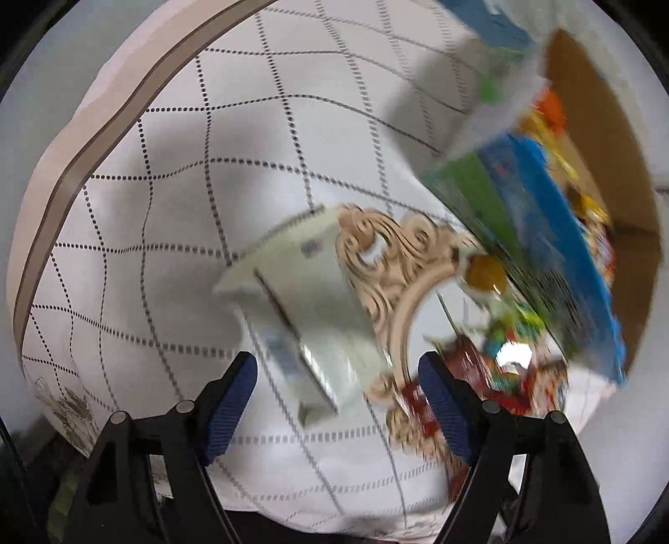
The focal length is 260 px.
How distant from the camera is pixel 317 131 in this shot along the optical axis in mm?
140

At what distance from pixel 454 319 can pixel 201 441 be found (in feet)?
0.623

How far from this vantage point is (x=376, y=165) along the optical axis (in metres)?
0.160

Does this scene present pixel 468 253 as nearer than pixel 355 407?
No

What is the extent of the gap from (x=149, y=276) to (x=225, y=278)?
4.3 centimetres

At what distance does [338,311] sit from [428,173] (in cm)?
11.8

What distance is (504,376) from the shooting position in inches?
8.18

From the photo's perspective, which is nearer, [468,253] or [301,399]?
[301,399]

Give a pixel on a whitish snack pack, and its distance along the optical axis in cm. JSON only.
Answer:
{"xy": [301, 310], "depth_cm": 14.0}

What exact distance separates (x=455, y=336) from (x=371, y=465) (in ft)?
0.393

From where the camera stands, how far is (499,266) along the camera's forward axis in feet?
0.632

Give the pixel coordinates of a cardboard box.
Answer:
(522, 234)

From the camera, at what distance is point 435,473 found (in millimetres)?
173

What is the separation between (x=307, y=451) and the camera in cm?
13.7

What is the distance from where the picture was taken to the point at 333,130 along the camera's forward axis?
14.4cm

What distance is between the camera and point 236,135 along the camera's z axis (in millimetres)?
125

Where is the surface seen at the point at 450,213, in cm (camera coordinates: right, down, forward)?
(9.3, -5.6, 18.9)

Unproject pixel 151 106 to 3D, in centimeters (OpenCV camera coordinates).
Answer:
(-13.5, -13.0, 11.9)
